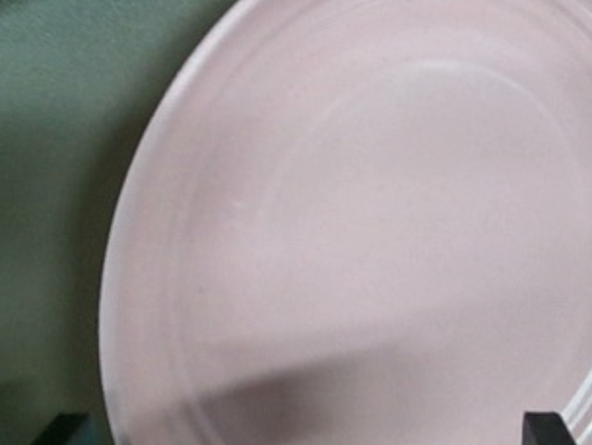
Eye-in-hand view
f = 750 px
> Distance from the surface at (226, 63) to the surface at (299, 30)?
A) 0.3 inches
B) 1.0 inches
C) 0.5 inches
B) 1.0 inches
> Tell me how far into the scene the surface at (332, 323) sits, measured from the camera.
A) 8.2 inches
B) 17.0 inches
A) 8.2 inches
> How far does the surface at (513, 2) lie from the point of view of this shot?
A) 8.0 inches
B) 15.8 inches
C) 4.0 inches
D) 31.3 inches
A) 8.0 inches
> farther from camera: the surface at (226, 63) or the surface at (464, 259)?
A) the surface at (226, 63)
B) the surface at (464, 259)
B) the surface at (464, 259)
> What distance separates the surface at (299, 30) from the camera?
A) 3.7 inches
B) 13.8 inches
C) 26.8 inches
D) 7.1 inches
D) 7.1 inches
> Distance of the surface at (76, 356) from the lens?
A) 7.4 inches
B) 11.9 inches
A) 7.4 inches
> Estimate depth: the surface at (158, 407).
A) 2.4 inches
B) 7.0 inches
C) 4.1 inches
B) 7.0 inches
